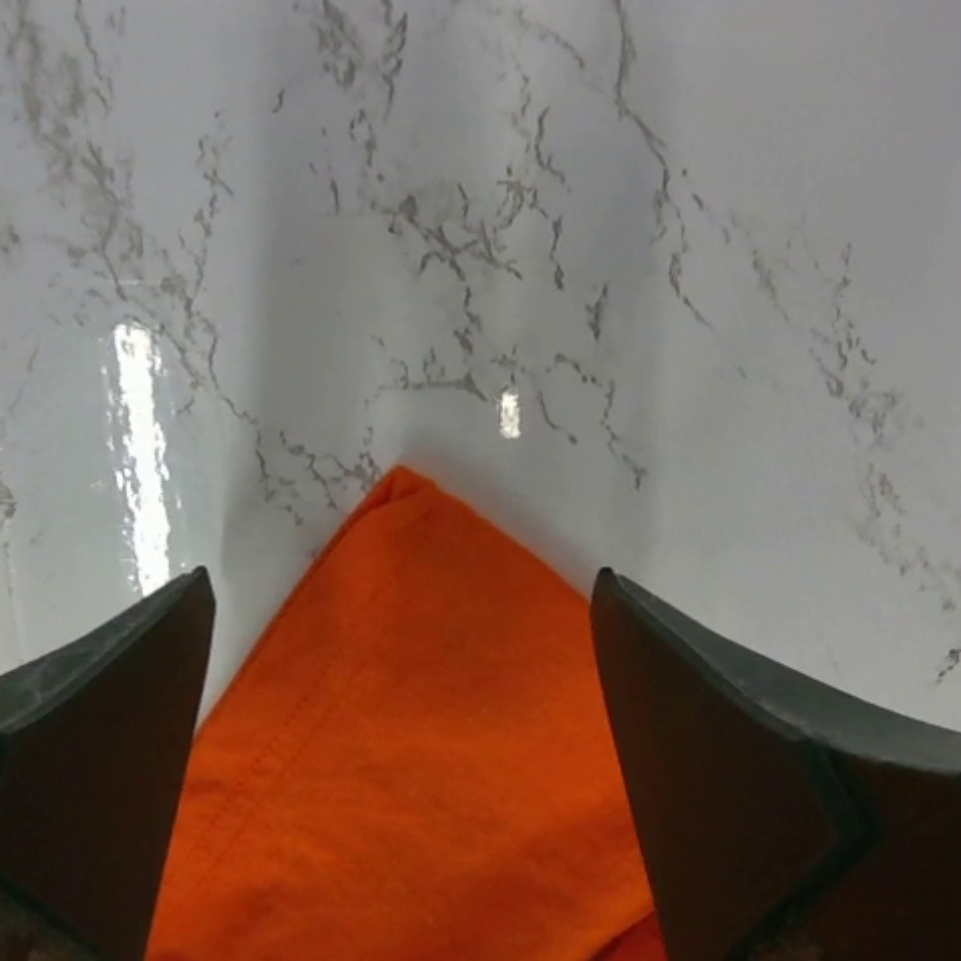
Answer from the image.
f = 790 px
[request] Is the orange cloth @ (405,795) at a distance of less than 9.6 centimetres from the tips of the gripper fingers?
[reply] yes
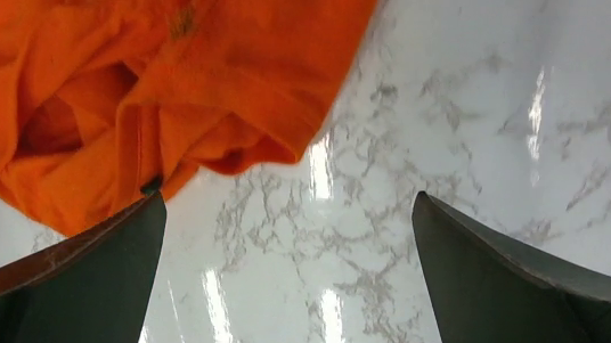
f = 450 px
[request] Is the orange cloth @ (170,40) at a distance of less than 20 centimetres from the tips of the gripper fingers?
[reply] yes
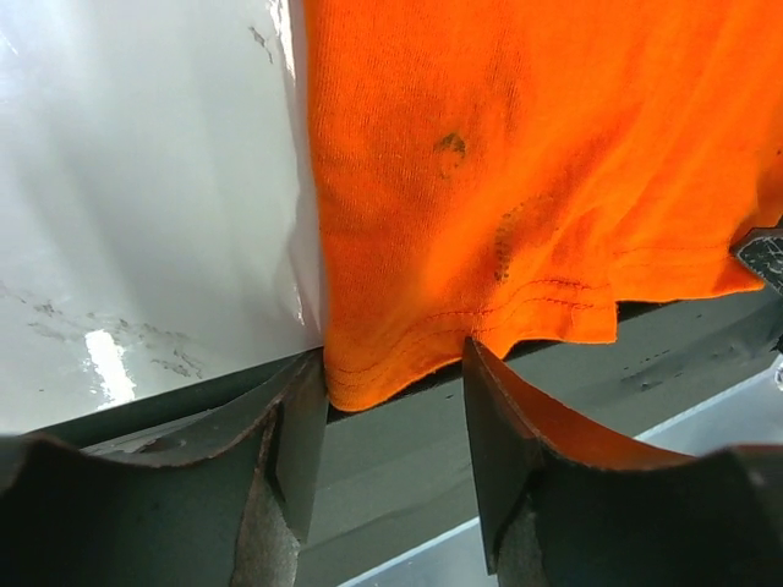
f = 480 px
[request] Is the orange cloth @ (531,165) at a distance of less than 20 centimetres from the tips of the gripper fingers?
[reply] yes
